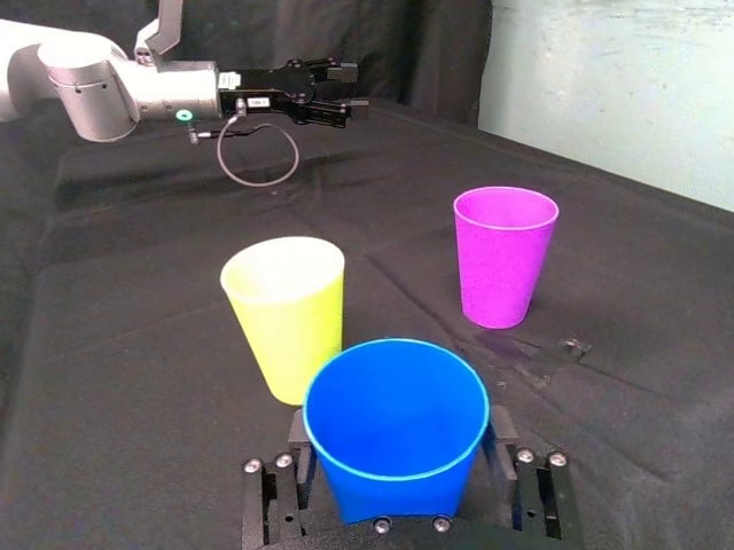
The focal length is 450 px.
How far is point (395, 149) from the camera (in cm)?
64.2
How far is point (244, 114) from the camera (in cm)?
44.6
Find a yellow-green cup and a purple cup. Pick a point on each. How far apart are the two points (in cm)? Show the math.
Yellow-green cup: at (287, 309), depth ≈ 21.1 cm
Purple cup: at (506, 256), depth ≈ 26.6 cm
Gap in the image plane ≈ 12.2 cm
Depth gap = 26.6 - 21.1 = 5.5 cm
Straight-line distance = sqrt(gap in the image plane^2 + depth gap^2) = sqrt(12.2^2 + 5.5^2) = 13.4 cm
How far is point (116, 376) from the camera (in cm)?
28.9
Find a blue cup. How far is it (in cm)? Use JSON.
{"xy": [395, 430], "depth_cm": 18.9}
